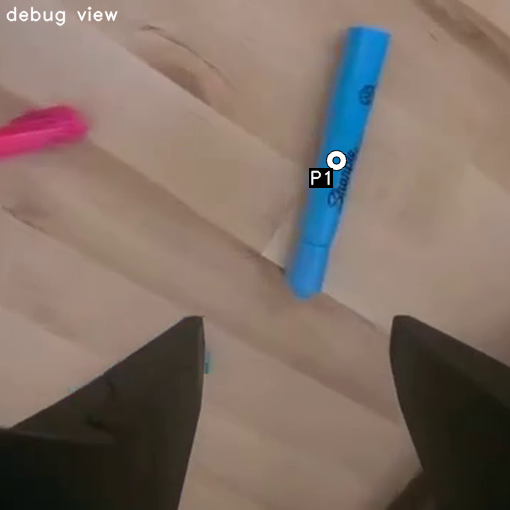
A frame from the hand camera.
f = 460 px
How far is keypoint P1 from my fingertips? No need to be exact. 11 centimetres.
